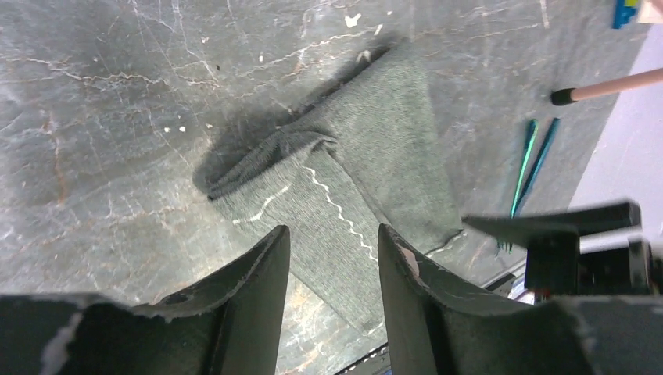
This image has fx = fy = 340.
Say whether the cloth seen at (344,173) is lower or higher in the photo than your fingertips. The cloth seen at (344,173) is higher in the photo.
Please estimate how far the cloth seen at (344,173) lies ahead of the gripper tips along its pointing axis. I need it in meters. 0.078 meters along the approach axis.
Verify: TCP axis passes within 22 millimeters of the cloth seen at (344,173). no
